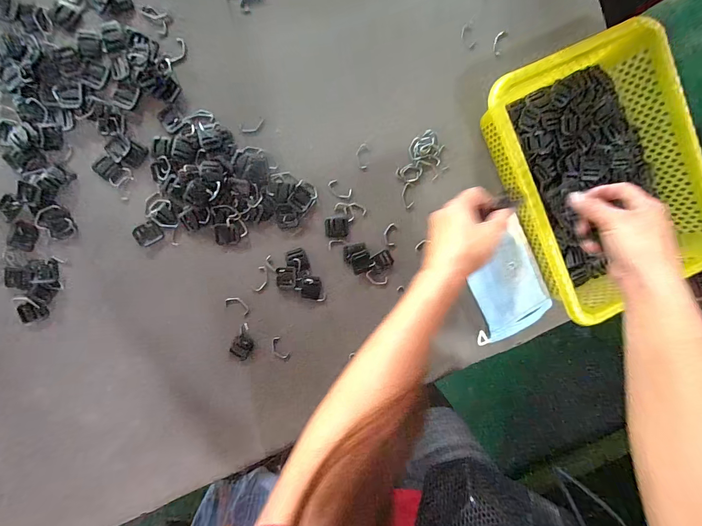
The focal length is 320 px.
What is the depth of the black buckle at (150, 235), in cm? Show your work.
Edges: (136, 241), (160, 226)
Real size: about 4.0 cm
Size in the image = sqrt((160 - 136)^2 + (241 - 226)^2) = 28 px
Distance from the camera = focal length * real size / size in the image = 320 * 4.0 / 28 = 45.7 cm
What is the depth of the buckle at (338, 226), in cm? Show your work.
Edges: (324, 227), (349, 227)
Real size: about 3.7 cm
Size in the image = 349 - 324 = 25 px
Distance from the camera = focal length * real size / size in the image = 320 * 3.7 / 25 = 47.4 cm
